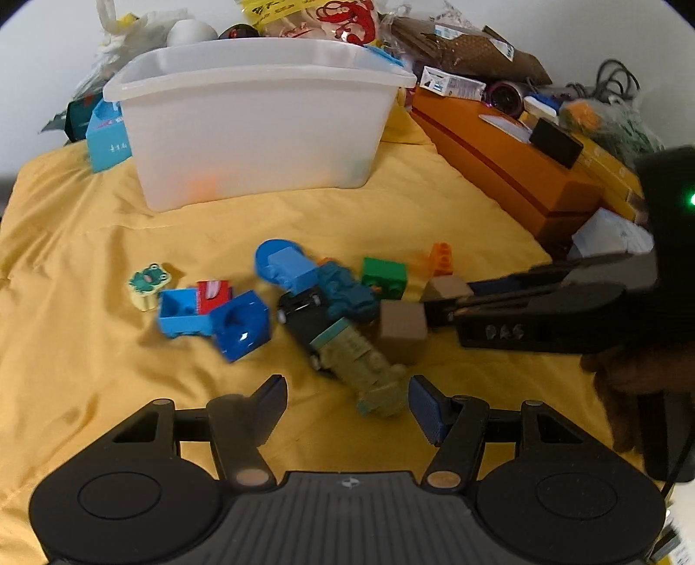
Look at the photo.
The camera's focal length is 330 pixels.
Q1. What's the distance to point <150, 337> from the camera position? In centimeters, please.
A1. about 17.4 cm

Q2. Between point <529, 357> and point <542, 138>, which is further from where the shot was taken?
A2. point <542, 138>

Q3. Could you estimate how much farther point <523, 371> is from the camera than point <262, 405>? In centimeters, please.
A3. about 11.3 cm

